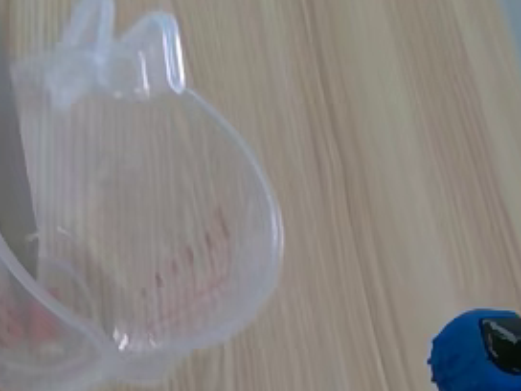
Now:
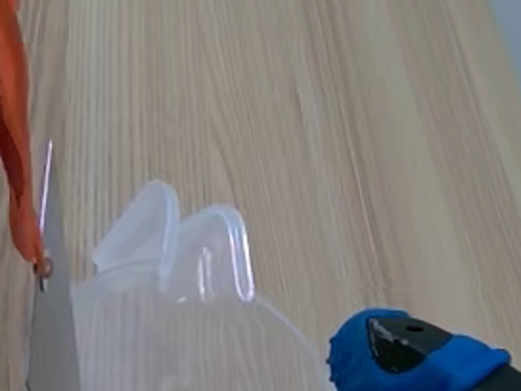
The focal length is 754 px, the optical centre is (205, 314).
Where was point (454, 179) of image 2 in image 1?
[406, 31]
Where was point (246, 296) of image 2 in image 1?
[177, 87]
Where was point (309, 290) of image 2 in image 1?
[256, 126]
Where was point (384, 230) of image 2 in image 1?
[332, 76]
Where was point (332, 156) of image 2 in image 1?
[283, 2]
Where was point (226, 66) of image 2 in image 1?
out of view
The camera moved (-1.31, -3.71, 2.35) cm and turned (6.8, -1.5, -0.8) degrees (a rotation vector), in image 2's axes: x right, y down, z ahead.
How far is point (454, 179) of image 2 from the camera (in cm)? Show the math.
Match in image 1: (406, 31)
Lens distortion: small
Corrected for the turn = (406, 31) rotated by (-6.8, 1.5, 0.8) degrees = (423, 130)
Parallax in y = 130 - 179 = -49 px
Pixels from centre = 130 - 314 = -184 px
Depth = (focal length * move down - pixels from centre * move ahead) / parallax = (754 * (-3.71) - (-184) * 2.35) / (-49) = (-2797.34 - (-432.4)) / (-49) = -2364.94 / (-49) = 48.3 cm
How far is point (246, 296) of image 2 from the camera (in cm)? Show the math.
Match in image 1: (177, 87)
Lens distortion: small
Corrected for the turn = (177, 87) rotated by (-6.8, 1.5, 0.8) degrees = (200, 182)
Parallax in y = 182 - 296 = -114 px
Pixels from centre = 182 - 314 = -132 px
Depth = (focal length * move down - pixels from centre * move ahead) / parallax = (754 * (-3.71) - (-132) * 2.35) / (-114) = (-2797.34 - (-310.2)) / (-114) = -2487.14 / (-114) = 21.8 cm
